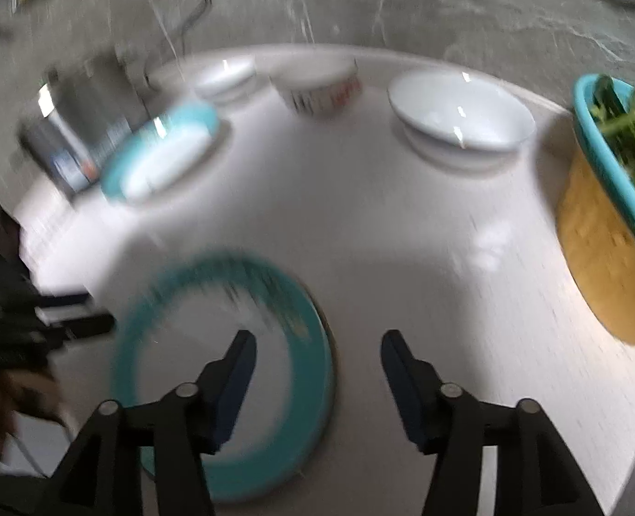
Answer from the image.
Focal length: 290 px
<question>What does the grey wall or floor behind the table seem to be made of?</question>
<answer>Marble or marble-look tile</answer>
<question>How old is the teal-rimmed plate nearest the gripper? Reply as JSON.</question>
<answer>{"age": null, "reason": "can't be told from the photo"}</answer>
<question>Would you say the plain white ceramic bowl seen at (460, 113) is behind the smaller white bowl seen at (223, 75), depth-wise, from the camera's view? Answer yes or no.</question>
<answer>No</answer>
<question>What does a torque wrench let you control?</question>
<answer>How tightly a fastener is turned</answer>
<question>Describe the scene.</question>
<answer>A pale, curved tabletop holds teal-rimmed plates, several bowls and a shiny metal container. At the right is a yellow container with a blue rim and something leafy and green in it. Black gripper fingers reach in from the bottom, and the picture is somewhat blurry.</answer>
<question>What distance is the spot at (173, 256) from the camera at? Reply in plain English.</question>
<answer>Around 268 mm.</answer>
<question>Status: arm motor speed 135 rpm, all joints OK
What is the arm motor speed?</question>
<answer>135 rpm</answer>
